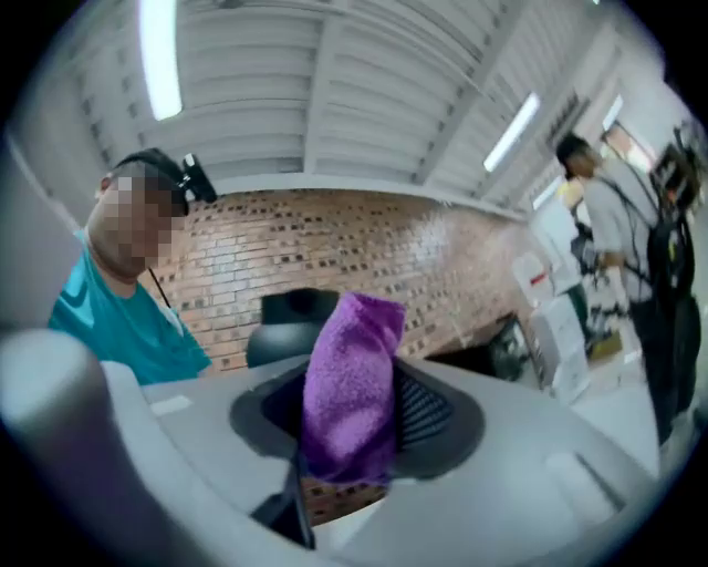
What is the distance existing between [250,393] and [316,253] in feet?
3.129

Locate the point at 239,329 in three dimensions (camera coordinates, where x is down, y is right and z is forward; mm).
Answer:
(243, -532, 642)

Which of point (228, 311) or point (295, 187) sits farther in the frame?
point (295, 187)

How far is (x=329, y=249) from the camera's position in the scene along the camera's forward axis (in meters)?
1.003

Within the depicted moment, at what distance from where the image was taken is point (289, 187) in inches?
47.09

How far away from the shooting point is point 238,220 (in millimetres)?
910

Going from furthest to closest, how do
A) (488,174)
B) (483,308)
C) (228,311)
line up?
(488,174), (483,308), (228,311)

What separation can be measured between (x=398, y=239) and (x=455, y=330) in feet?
2.527

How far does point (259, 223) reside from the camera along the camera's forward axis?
951 mm

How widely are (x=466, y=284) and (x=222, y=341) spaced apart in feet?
5.458

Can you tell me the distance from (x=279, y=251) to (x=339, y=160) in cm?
127.6

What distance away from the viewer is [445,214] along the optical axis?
1745 mm

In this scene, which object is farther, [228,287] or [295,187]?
[295,187]

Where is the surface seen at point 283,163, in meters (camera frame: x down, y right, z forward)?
(-1.100, -0.720, 1.372)

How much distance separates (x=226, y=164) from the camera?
1124mm

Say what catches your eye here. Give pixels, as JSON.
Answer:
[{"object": "dark kettle", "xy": [291, 322]}, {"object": "cloth", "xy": [351, 387]}]

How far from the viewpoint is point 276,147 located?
1208 millimetres

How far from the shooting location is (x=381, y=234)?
1.216m
